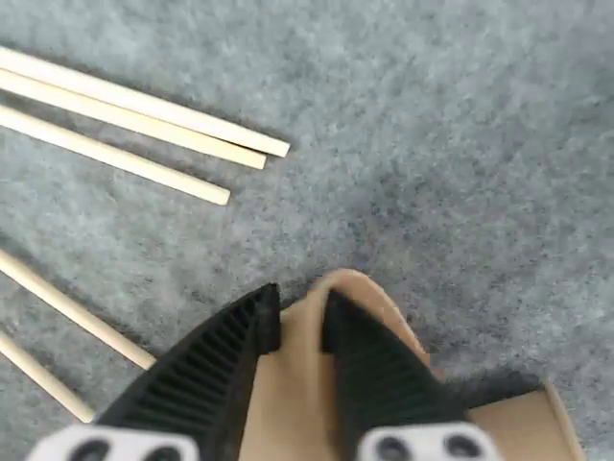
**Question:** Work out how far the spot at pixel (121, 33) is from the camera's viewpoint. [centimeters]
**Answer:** 12.5

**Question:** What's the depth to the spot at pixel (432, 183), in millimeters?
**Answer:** 145

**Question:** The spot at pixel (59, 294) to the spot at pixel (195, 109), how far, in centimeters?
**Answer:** 8.9

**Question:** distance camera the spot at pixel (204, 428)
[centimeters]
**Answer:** 8.1

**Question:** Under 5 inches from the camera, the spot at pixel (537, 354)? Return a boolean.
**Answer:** False

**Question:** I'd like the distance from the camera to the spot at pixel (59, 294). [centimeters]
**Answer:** 16.4

